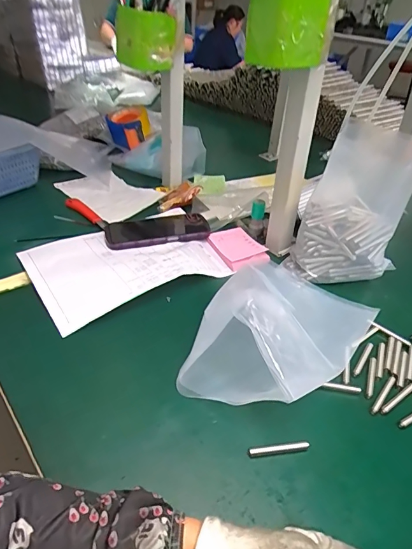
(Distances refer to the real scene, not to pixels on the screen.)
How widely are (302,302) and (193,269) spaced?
0.526 feet

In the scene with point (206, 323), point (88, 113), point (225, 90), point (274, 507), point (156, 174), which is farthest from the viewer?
point (225, 90)

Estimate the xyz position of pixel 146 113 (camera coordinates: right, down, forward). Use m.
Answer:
(-0.161, -0.431, 1.095)

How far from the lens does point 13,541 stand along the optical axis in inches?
9.94

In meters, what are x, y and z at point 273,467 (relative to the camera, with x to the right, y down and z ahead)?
(0.062, 0.179, 0.375)

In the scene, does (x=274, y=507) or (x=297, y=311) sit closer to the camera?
(x=274, y=507)

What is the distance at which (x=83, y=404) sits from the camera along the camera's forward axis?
440mm

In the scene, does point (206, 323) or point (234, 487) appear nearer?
point (234, 487)

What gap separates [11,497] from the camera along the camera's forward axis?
0.270 meters

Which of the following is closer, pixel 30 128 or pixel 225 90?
pixel 30 128

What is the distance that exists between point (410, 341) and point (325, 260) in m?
0.154

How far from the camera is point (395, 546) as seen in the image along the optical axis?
0.329 m

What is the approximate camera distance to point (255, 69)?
4.235ft

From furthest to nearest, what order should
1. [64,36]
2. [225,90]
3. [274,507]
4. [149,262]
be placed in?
[64,36] → [225,90] → [149,262] → [274,507]

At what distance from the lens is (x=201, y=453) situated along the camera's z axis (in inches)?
15.18

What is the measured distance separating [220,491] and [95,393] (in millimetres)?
172

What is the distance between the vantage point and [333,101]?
1.150 meters

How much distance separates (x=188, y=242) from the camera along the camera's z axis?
671 mm

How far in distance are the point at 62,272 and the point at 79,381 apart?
0.216 m

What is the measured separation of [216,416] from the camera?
41.5 cm

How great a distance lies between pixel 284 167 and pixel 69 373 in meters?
0.410

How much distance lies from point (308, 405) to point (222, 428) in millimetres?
95

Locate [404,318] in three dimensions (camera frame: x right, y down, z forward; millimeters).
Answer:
(294, 66, 606)
